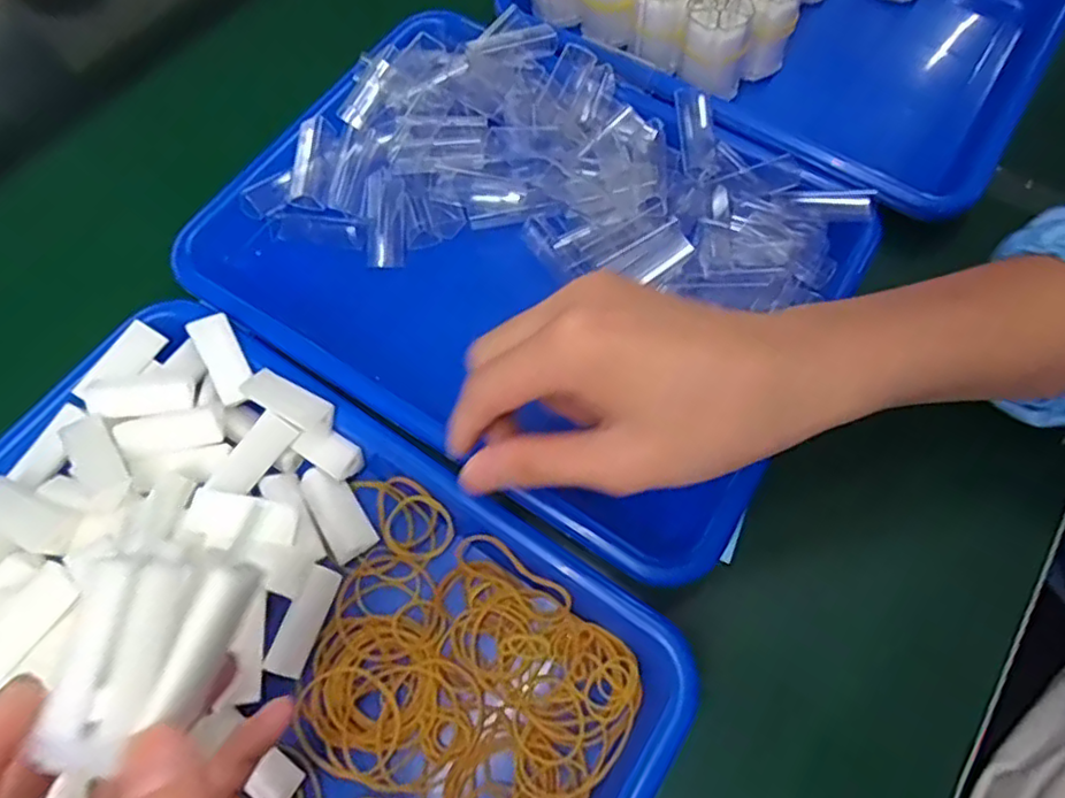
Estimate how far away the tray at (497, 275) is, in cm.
39.8
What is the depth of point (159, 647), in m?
0.186
